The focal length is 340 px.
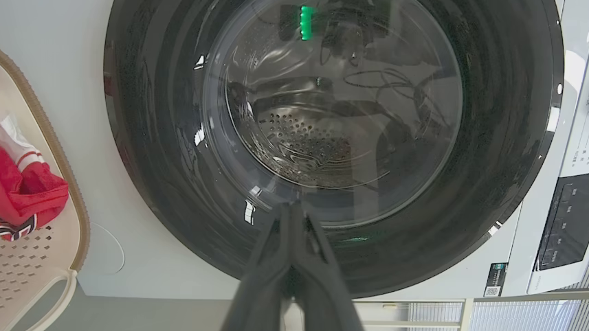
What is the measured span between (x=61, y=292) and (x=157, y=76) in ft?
0.90

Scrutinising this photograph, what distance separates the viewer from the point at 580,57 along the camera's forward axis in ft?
1.01

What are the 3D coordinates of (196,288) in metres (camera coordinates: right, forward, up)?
(-0.146, 0.511, -0.184)

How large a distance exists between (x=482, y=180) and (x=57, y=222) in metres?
0.49

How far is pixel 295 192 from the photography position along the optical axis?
42.2 cm

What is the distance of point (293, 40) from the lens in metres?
0.35

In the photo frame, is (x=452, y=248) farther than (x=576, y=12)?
Yes

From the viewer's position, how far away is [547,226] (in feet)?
1.32

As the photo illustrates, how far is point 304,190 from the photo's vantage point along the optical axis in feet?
1.37

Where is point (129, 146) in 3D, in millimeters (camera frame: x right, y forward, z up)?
(-179, 366, 21)

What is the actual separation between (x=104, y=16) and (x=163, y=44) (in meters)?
0.08

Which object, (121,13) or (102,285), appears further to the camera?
(102,285)

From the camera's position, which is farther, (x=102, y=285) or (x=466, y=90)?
(x=102, y=285)

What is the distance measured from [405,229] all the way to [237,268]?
209 millimetres

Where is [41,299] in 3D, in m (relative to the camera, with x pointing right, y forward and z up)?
(-0.276, 0.369, -0.146)

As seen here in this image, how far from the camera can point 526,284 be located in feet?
1.48

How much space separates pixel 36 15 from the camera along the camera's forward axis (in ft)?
1.14

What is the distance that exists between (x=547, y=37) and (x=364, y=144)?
19.3 cm

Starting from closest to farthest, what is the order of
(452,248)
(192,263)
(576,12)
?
(576,12)
(452,248)
(192,263)

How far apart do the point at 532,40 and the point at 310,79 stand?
0.20 meters

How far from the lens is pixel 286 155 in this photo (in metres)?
0.41

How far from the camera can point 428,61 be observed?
32.7cm

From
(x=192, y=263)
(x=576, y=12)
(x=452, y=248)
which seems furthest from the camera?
(x=192, y=263)
